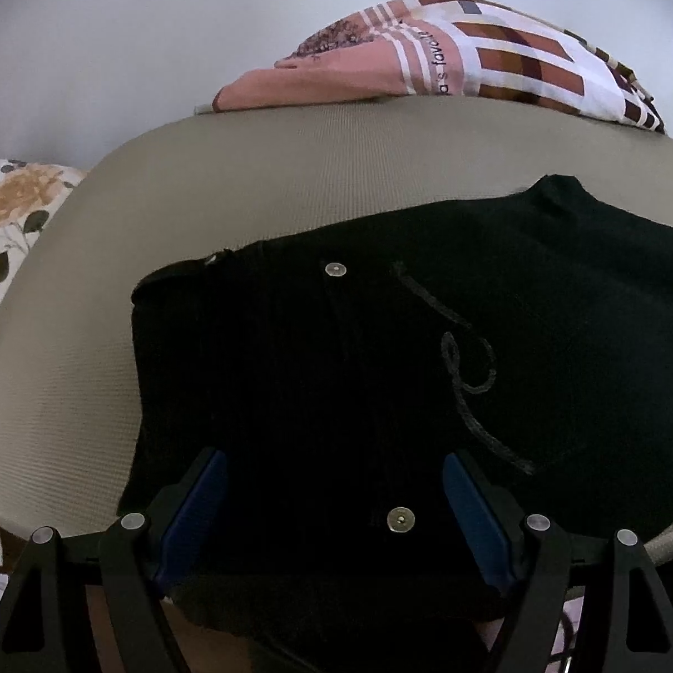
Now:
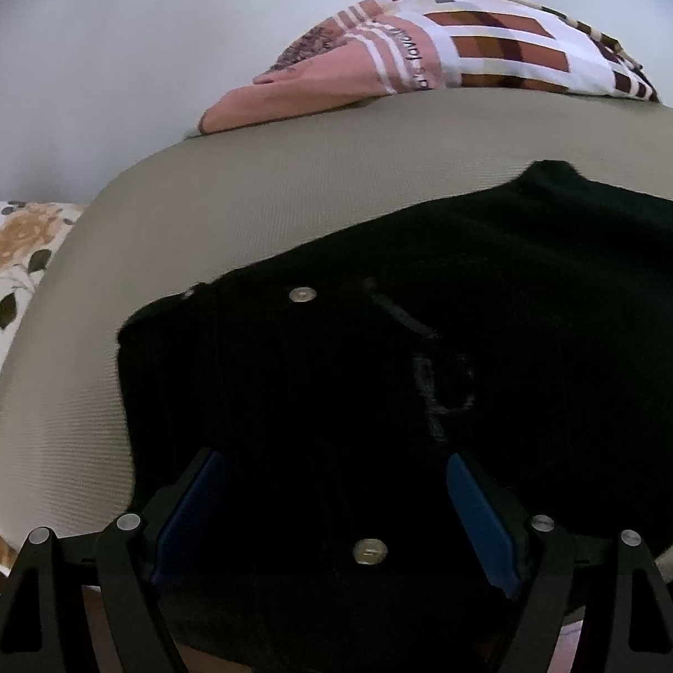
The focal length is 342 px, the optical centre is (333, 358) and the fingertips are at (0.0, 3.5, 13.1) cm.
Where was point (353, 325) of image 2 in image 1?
[381, 305]
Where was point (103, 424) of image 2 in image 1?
[99, 392]
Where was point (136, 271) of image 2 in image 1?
[142, 239]
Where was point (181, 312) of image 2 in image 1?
[203, 277]
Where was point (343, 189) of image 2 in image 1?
[362, 180]
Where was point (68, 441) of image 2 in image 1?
[58, 409]
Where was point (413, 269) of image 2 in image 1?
[436, 260]
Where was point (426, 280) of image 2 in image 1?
[448, 271]
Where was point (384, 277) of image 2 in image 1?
[412, 263]
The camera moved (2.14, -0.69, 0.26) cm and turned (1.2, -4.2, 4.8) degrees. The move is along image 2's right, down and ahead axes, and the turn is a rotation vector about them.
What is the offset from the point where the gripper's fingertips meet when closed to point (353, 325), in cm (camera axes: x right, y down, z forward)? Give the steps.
Match in image 1: (381, 305)
Lens distortion: small
Corrected for the turn = (381, 305) rotated by (-1.2, 4.2, -4.8) degrees = (402, 307)
Shift in x = 402 − 353 = 49 px
Pixels from centre = 402 − 333 = 69 px
Depth = (focal length × move right − pixels from centre × move ahead) ÷ shift = (342 × 2.14 − 69 × 0.26) ÷ 49 = (731.88 − 17.94) ÷ 49 = 713.94 ÷ 49 = 14.6 cm
Right of the camera = (x − centre x) × depth ÷ focal length = (353 − 333) × 14.6 ÷ 342 = 0.9 cm
Down from the camera = (y − centre y) × depth ÷ focal length = (325 − 358) × 14.6 ÷ 342 = -1.4 cm
From the fingertips = (right, down, depth) − fingertips = (0.9, -1.4, 14.6) − (0.0, 3.5, 13.1) = (0.9, -4.9, 1.5) cm
If I closed now, would that point be between the fingertips? no
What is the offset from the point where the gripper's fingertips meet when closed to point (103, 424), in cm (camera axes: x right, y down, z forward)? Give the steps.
Match in image 1: (99, 392)
Lens distortion: too large to triangulate
Depth ≈ 19.5 cm
Right of the camera ≈ -16.0 cm
Down from the camera ≈ 4.5 cm
From the fingertips = (right, down, depth) − fingertips = (-16.0, 4.5, 19.5) − (0.0, 3.5, 13.1) = (-16.0, 1.0, 6.4) cm
If I closed now, would that point be between the fingertips? no
